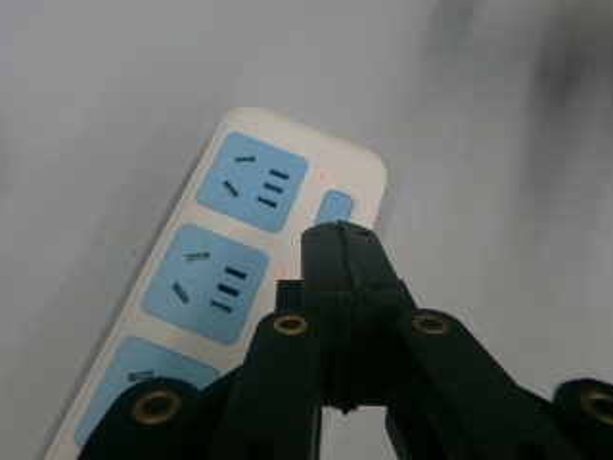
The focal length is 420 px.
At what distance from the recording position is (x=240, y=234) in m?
0.15

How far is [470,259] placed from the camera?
0.19 metres

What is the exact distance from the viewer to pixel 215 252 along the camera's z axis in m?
0.15

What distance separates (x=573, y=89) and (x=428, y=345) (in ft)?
0.79

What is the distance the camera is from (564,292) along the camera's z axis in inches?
7.60

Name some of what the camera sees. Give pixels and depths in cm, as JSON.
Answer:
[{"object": "power strip", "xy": [207, 288], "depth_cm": 14.3}]

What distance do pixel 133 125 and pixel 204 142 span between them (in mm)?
34

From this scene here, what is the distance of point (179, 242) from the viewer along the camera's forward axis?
147mm

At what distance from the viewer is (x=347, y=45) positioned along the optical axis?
22.7 centimetres

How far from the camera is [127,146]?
0.623 feet

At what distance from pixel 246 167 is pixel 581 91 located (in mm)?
203

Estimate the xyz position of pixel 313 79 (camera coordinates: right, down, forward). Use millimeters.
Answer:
(3, -78, 216)

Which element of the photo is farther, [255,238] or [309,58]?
[309,58]

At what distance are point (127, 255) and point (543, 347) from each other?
18.3cm

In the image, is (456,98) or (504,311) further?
(456,98)

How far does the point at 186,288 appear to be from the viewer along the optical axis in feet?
0.47

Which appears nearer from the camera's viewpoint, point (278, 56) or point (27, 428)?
point (27, 428)

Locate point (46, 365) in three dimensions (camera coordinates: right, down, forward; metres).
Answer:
(-0.099, 0.051, 0.155)
